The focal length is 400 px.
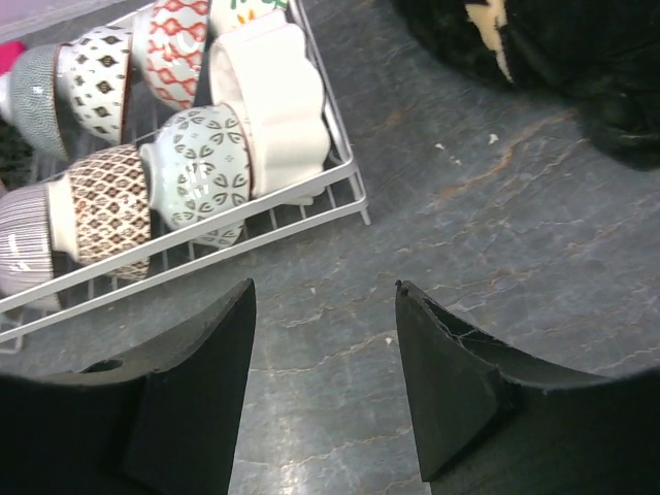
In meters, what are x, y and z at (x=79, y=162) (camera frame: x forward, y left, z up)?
(0.303, 0.190, 0.066)

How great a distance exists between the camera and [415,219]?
0.354 metres

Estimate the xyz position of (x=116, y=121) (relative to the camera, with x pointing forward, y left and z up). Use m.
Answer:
(0.360, 0.193, 0.115)

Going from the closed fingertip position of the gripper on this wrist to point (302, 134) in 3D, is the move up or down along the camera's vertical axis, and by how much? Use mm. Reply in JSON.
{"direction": "up", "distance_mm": 88}

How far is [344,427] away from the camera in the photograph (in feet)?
1.017

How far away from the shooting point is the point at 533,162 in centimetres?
34.5

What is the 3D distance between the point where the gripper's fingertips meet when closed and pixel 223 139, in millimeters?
176

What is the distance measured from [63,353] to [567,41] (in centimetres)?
51.1

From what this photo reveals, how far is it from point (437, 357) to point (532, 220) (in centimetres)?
27.8

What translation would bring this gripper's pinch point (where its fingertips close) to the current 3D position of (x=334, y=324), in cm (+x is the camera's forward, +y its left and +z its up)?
(19.1, -0.6, -4.7)

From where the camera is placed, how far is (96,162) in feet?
0.972

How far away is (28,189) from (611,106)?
46.3cm

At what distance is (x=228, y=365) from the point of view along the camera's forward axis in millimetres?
107

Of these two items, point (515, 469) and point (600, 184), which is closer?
point (515, 469)

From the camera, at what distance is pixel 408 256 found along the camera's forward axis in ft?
1.128

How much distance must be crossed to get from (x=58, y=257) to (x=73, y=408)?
1.051ft

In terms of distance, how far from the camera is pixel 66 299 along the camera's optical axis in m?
0.339

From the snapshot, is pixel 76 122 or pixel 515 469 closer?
pixel 515 469

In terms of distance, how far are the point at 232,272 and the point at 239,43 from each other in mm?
206

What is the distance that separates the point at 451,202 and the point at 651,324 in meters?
0.168

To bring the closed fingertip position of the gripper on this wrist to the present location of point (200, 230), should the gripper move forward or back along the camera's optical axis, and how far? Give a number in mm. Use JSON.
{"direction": "forward", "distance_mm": 139}

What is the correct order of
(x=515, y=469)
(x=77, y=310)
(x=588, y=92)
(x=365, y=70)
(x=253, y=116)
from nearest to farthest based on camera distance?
(x=515, y=469) → (x=253, y=116) → (x=588, y=92) → (x=77, y=310) → (x=365, y=70)

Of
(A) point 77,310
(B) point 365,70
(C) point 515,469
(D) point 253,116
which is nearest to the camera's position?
(C) point 515,469

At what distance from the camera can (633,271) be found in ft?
0.970

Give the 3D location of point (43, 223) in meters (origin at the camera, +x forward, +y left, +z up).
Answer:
(0.302, 0.217, 0.019)

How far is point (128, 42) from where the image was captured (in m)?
0.347

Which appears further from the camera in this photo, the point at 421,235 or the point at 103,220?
the point at 421,235
